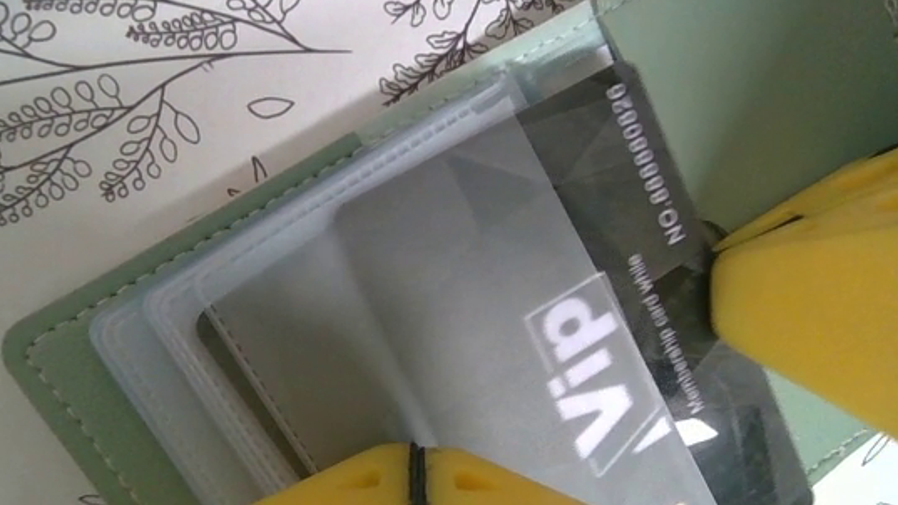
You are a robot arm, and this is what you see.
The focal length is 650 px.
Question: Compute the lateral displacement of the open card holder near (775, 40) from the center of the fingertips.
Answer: Right 64 millimetres

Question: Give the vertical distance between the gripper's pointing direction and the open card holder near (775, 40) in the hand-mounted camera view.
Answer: Up 54 millimetres

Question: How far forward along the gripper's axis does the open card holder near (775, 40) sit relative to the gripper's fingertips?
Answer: Roughly 49 millimetres

